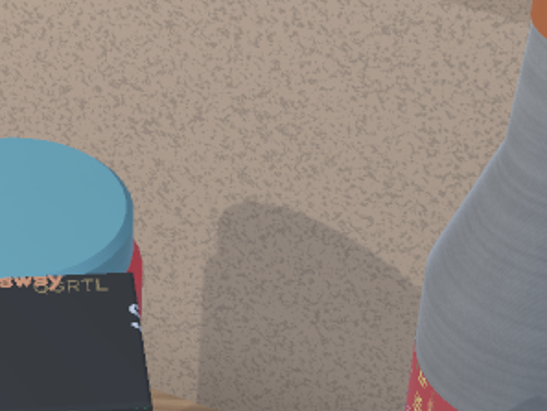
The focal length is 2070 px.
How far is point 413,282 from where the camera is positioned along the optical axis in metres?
0.599

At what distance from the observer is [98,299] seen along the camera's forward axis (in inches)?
16.16

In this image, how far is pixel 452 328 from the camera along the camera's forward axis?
19.25 inches

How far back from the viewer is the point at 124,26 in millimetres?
586

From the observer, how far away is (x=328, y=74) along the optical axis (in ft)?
1.864

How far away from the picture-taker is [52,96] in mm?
611

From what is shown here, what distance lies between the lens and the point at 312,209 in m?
0.598

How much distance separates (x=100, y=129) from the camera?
2.006ft

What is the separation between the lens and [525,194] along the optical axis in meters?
0.470
